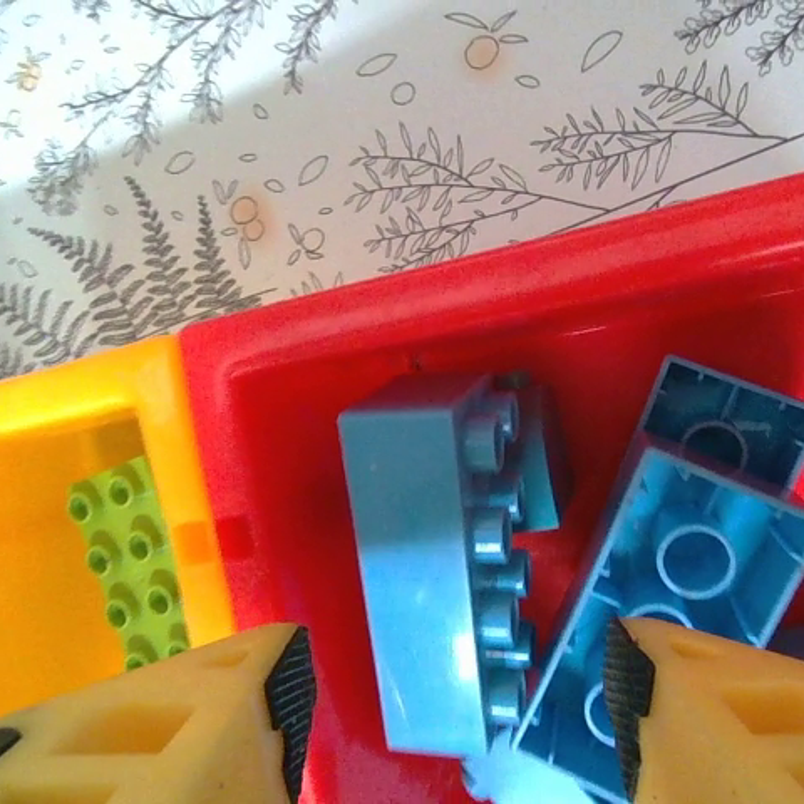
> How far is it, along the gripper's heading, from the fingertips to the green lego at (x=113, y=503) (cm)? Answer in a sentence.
Ignoring sideways offset, the green lego at (x=113, y=503) is ahead of the fingertips along the gripper's axis by 8.3cm.
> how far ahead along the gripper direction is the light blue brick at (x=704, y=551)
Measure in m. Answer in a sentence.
Ignoring sideways offset, the light blue brick at (x=704, y=551) is ahead of the fingertips along the gripper's axis by 0.021m.
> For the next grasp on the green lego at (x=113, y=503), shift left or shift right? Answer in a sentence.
The lateral correction needed for the green lego at (x=113, y=503) is to the left.
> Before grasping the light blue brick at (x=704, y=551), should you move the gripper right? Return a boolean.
True
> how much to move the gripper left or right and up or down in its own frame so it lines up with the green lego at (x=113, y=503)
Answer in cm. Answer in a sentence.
To center the green lego at (x=113, y=503) on the tool axis, the gripper moves 9.4cm to the left and 3.0cm down.
